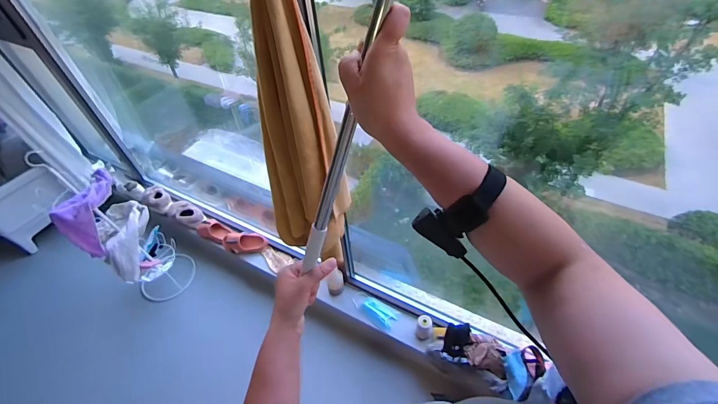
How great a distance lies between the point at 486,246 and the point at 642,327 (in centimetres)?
15.2

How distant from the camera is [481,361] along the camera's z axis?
1199 mm

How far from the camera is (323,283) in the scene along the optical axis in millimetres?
1619

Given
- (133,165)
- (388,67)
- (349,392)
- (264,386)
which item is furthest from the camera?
(133,165)

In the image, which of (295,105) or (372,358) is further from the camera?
(372,358)

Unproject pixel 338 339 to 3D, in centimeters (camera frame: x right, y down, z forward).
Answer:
(-10.0, 68.2, 167.4)

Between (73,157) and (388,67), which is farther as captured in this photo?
(73,157)

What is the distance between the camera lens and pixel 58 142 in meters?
1.812

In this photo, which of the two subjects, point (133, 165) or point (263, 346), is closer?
point (263, 346)

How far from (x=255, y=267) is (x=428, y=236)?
1620 mm

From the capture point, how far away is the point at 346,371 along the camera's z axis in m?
1.647

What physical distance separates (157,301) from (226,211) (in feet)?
2.133

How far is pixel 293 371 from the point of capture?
1.575 feet

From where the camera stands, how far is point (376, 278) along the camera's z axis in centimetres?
170.0

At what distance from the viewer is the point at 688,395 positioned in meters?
0.236

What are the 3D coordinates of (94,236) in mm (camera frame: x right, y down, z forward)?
(-1074, 140, 1374)

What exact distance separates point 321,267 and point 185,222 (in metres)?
1.604

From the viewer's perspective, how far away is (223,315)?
222.6 cm

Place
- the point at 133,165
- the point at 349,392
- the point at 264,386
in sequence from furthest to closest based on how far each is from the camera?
the point at 133,165 > the point at 349,392 > the point at 264,386

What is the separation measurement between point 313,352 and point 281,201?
0.966 m

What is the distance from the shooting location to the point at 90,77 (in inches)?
75.26

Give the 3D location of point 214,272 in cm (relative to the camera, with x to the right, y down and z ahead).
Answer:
(-89.4, 43.5, 209.0)

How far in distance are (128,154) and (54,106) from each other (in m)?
0.598
